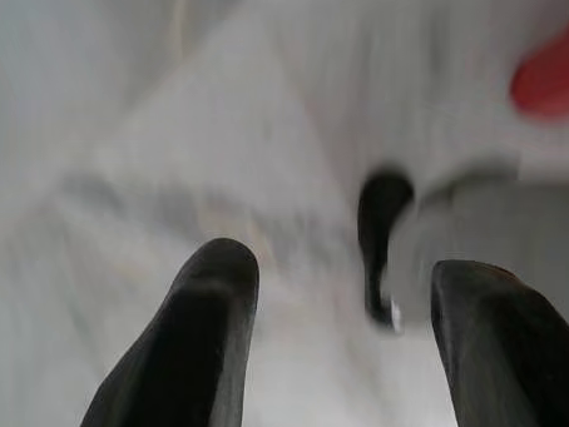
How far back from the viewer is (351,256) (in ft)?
2.092

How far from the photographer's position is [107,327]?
0.679 metres

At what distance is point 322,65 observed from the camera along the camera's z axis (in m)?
0.619

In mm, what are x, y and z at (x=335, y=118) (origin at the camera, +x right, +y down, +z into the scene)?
(62, -114, 623)

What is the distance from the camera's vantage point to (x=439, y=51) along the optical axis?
23.90 inches

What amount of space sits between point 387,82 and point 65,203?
1.409ft

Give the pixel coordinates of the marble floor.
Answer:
(54, 103)

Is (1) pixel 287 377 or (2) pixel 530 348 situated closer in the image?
(2) pixel 530 348

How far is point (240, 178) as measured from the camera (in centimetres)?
63.8

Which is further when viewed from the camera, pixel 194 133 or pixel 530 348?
pixel 194 133

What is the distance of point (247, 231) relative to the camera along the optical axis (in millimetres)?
643

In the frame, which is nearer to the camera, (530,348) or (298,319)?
(530,348)

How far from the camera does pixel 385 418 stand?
65.6 cm

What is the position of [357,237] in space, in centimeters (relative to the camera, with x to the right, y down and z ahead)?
(9.2, 3.0, 63.5)

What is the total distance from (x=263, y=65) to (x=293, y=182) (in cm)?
14.3

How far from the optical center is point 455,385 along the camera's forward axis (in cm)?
8.9

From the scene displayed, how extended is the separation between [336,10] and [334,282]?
32.8cm

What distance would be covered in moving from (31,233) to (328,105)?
41.3 centimetres
